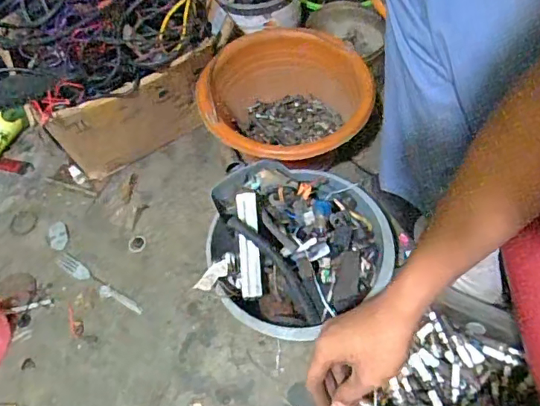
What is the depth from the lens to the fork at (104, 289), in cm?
73.1
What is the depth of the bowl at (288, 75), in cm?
77.3
